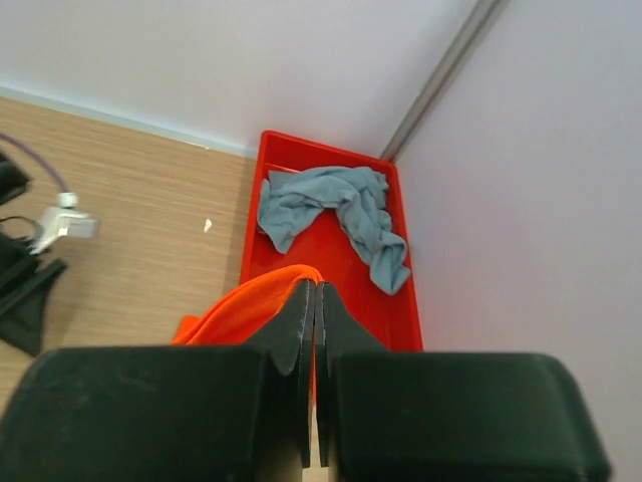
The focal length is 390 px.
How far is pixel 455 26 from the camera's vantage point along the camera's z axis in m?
0.635

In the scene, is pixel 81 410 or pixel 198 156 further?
pixel 198 156

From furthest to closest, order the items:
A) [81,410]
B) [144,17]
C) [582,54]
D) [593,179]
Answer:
[144,17]
[582,54]
[593,179]
[81,410]

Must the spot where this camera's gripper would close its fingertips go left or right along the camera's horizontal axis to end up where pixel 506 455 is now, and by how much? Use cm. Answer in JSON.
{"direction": "right", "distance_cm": 1.7}

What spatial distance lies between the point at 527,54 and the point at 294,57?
36.4 cm

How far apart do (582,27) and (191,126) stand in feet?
2.158

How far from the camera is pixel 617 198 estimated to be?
36.9cm

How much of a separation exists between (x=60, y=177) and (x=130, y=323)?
0.290m

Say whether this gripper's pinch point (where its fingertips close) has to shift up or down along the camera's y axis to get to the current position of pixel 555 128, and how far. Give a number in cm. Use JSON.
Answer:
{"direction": "up", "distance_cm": 14.9}

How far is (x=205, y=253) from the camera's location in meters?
0.658

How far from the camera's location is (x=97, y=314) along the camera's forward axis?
549 mm

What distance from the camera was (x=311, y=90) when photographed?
2.388ft

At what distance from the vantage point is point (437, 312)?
0.603m

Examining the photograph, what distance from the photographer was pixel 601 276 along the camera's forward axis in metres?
0.370

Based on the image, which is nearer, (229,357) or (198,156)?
(229,357)

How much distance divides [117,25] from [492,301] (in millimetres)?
704

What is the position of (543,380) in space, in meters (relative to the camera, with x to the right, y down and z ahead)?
(0.019, 0.012, 0.033)

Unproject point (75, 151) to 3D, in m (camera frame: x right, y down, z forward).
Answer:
(-0.433, -0.157, 0.682)

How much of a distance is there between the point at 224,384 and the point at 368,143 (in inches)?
32.83

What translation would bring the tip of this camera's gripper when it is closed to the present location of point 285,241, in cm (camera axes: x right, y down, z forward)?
(-6.2, -1.6, 53.9)

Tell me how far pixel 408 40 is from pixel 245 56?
0.278 m

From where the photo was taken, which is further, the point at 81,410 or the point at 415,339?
the point at 415,339

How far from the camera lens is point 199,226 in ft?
2.244

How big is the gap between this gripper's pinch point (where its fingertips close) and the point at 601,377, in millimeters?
344

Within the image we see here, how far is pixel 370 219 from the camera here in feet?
2.471

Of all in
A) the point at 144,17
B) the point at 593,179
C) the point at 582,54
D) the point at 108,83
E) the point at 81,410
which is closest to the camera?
the point at 81,410

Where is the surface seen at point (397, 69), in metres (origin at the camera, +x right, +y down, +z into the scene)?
(0.134, -0.303, 0.695)
